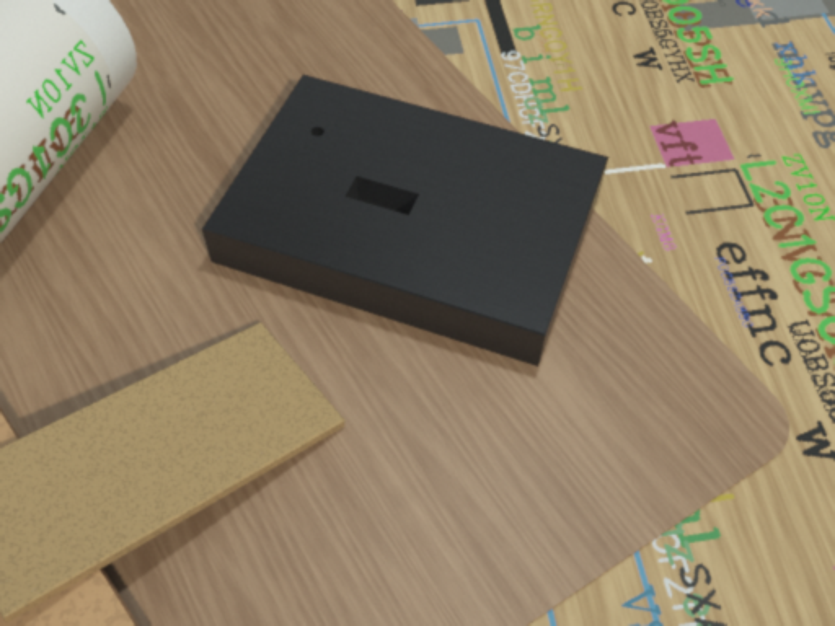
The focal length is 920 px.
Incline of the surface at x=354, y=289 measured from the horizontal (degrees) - 90°
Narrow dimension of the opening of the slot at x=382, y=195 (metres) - 0.01 metres
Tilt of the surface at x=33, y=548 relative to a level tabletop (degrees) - 11°
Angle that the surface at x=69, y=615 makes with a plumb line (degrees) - 90°
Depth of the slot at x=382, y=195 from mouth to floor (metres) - 0.01 metres
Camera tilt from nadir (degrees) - 34°
